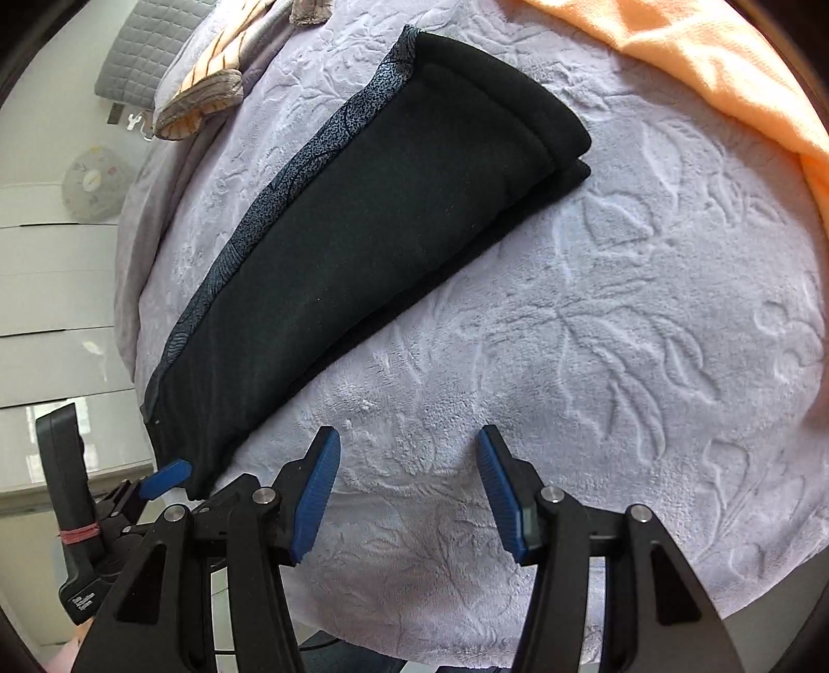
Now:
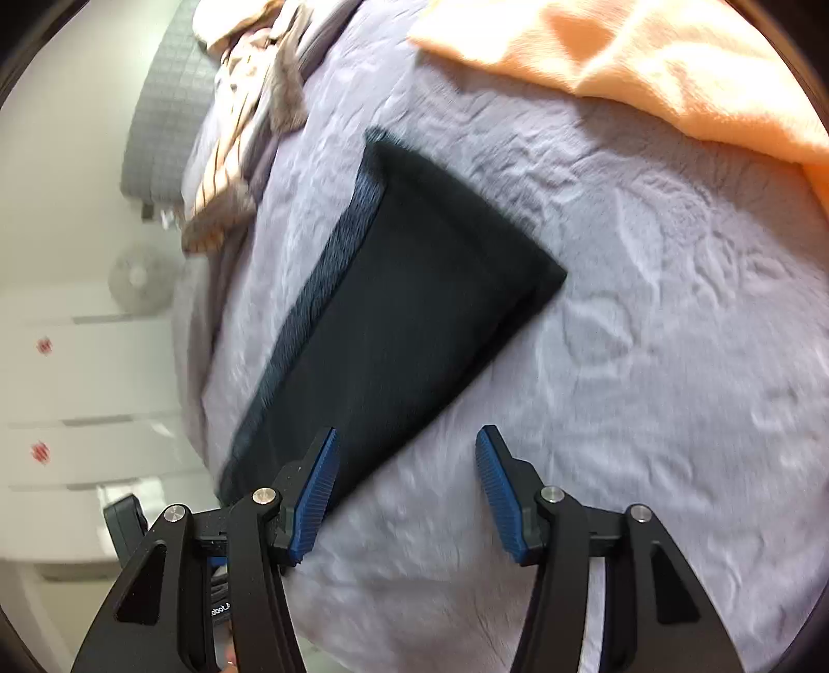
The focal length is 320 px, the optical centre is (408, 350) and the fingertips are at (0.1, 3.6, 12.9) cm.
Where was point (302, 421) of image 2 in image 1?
[254, 311]
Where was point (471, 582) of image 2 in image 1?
[437, 496]
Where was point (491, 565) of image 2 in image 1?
[467, 476]
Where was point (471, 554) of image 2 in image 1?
[451, 453]
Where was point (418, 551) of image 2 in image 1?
[380, 454]
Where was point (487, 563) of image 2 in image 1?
[464, 471]
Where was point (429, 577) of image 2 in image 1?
[388, 488]
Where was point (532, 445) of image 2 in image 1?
[544, 315]
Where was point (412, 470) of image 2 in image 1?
[388, 355]
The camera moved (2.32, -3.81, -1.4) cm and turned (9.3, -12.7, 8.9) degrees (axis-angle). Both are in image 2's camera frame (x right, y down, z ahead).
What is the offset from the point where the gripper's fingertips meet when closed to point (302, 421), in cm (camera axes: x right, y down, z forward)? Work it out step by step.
Match in image 1: (254, 311)
Lens distortion: too large to triangulate
Depth ≈ 24.3 cm
Right of the camera ≈ -8.6 cm
Down from the camera ≈ 5.8 cm
Offset = (right, down, depth) - fingertips = (-8.6, 5.8, 24.3) - (0.1, 3.6, 12.9) = (-8.7, 2.2, 11.4) cm
If I closed now, would that point be between the fingertips? no
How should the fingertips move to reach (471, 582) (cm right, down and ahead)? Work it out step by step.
Match in image 1: (437, 496)
Lens distortion: too large to triangulate
Depth ≈ 12.5 cm
Right of the camera ≈ 3.1 cm
Down from the camera ≈ 11.5 cm
Offset = (right, down, depth) - fingertips = (3.1, 11.5, 12.5) - (0.1, 3.6, 12.9) = (3.0, 7.9, -0.4) cm
If I closed now, would that point be between the fingertips? no
